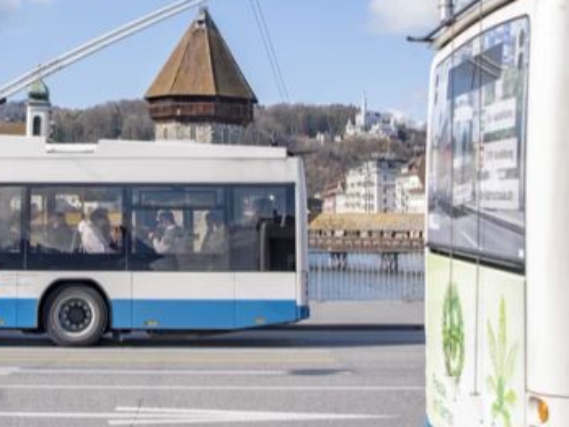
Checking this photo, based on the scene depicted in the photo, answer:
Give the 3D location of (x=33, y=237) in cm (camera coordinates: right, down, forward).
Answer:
(-370, 35, 1616)

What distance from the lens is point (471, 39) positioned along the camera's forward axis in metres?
5.69

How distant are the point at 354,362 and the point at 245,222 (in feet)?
9.07

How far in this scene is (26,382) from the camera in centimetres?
1235

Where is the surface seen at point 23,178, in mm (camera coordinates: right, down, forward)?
(-3891, -522, 16284)

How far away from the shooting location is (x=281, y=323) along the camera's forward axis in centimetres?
1645

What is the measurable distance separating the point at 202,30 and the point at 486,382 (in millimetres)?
59555

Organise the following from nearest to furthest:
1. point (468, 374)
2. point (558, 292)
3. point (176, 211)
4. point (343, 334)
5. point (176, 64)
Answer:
point (558, 292) → point (468, 374) → point (176, 211) → point (343, 334) → point (176, 64)

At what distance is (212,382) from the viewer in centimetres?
1243

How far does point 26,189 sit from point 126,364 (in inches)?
141

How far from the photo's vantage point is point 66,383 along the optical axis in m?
12.3

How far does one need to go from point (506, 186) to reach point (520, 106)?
1.31ft

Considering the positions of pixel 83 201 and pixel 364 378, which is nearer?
pixel 364 378

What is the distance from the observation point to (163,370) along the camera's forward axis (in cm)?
1351

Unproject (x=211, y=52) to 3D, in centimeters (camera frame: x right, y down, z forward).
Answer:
(-430, -940, 6382)

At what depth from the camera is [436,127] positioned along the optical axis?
21.2 feet

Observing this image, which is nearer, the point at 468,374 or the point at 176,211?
the point at 468,374

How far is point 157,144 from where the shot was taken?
16.6 metres

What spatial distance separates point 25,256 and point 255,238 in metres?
3.39

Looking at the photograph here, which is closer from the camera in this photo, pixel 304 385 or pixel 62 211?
pixel 304 385

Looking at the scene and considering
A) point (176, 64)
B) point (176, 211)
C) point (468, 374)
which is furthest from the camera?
point (176, 64)

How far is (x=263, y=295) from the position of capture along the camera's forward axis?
16.2 meters

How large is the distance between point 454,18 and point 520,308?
1.92 meters
